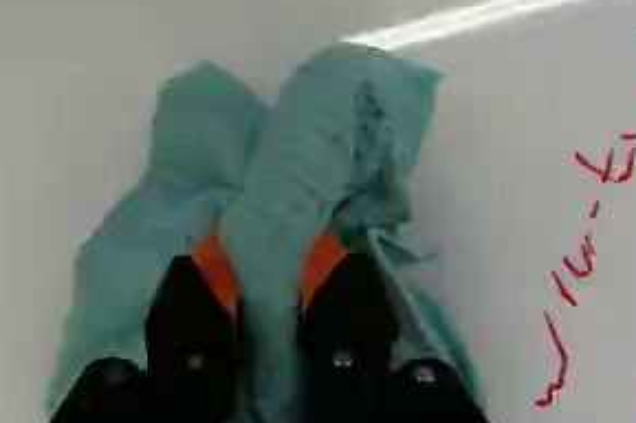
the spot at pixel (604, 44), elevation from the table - 0.0 centimetres
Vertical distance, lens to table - 24.9 centimetres
